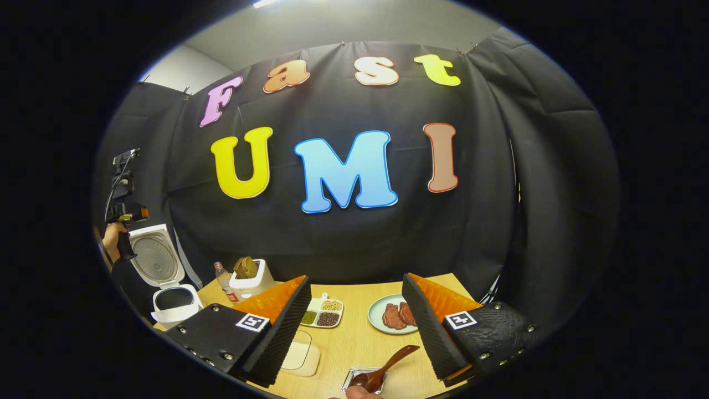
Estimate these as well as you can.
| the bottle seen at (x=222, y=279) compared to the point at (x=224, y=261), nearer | The bottle seen at (x=222, y=279). |
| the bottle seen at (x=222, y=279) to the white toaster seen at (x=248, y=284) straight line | 133 mm. |
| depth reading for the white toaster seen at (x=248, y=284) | 427 mm. |
